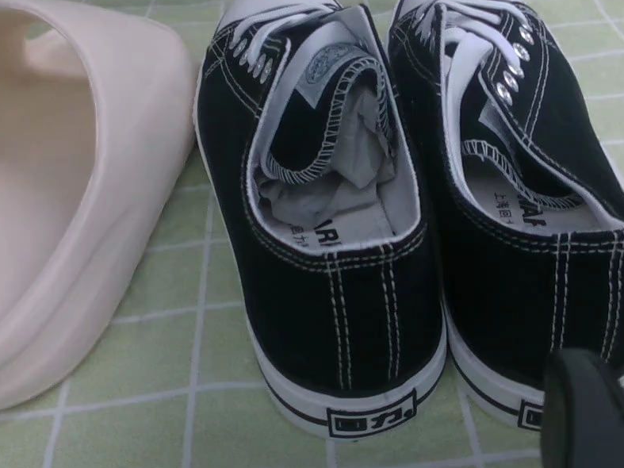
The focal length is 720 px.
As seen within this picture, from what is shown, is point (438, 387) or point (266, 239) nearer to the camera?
point (266, 239)

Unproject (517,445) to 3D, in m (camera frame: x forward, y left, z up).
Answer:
(0.238, -0.068, -0.071)

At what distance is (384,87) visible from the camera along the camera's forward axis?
0.906ft

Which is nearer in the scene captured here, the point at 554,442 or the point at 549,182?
the point at 554,442

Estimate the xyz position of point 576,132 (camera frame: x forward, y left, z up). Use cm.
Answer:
(27.0, -10.1, 3.9)

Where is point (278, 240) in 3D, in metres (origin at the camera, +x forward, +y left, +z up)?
(0.217, 0.010, -0.002)

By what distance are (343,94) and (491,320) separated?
0.347 ft

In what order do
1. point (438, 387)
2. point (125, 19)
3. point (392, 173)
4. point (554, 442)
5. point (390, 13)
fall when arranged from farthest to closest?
point (390, 13) → point (125, 19) → point (392, 173) → point (438, 387) → point (554, 442)

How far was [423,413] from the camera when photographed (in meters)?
0.250

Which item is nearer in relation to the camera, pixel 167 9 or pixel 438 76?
pixel 438 76

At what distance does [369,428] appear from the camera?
0.791ft

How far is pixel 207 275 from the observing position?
30.8 cm

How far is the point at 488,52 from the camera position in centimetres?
29.2

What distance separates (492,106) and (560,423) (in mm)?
191

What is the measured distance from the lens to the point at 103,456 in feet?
0.819

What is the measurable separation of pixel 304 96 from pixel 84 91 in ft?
0.465

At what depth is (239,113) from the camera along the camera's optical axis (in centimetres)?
30.6

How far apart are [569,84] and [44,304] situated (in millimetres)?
225

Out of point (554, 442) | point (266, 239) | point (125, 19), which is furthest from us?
point (125, 19)

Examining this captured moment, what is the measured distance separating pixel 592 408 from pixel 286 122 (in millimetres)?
208

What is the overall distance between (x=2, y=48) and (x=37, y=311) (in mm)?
154

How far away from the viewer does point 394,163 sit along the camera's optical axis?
0.937 feet

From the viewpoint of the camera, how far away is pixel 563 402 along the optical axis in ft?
0.330
